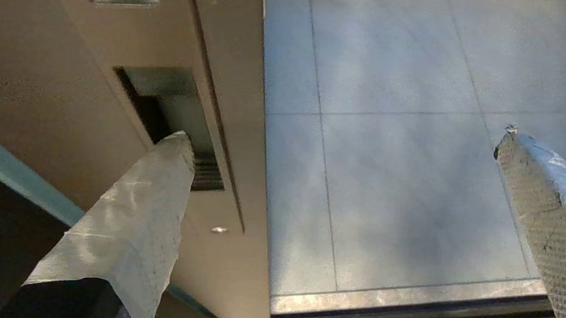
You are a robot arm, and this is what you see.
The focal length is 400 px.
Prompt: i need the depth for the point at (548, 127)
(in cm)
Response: The range from the camera to the point at (548, 127) is 137 cm.

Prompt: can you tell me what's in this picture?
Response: two gripper fingers wrapped in silvery material are in view, the left one reaching to a recess in a brown panel, with a pale tiled surface to the right.

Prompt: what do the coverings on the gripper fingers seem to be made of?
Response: they look like silvery tape or foil.

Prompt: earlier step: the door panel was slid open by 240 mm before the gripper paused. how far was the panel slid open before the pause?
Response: 240 mm

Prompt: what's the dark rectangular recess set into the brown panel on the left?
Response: looks like a recessed door pull

